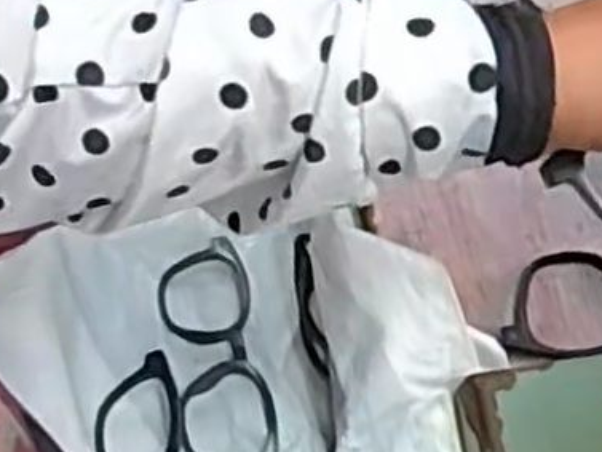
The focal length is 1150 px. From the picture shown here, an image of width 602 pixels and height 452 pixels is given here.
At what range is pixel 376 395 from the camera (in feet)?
1.61

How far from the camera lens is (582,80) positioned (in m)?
0.38

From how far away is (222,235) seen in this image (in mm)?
631

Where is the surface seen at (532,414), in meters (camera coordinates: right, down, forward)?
(0.091, 0.074, 0.452)

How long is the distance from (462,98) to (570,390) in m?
0.15

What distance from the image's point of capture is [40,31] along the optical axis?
37.3cm

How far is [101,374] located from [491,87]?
11.15 inches

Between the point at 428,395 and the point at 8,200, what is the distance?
0.635 feet

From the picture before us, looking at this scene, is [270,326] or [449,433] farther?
[270,326]

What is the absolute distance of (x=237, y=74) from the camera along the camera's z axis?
14.86 inches

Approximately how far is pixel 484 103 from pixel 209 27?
0.09 metres

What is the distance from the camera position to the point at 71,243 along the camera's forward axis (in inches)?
24.07

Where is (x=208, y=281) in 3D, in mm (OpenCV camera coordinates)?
(-50, 30, 626)

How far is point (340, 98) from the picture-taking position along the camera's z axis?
1.240 feet

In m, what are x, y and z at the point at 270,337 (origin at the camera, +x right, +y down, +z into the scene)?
(-0.016, 0.058, 0.599)

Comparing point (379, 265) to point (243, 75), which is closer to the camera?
point (243, 75)

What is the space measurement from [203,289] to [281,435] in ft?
0.32

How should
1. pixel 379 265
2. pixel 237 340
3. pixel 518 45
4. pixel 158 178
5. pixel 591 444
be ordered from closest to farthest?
pixel 518 45 < pixel 158 178 < pixel 591 444 < pixel 379 265 < pixel 237 340

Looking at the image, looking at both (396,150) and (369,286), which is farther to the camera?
(369,286)

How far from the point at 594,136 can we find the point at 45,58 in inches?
7.14

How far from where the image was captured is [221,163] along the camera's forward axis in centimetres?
40.3

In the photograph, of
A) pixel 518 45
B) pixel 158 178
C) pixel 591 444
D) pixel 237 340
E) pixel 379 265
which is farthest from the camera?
pixel 237 340

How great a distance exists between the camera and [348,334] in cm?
50.2
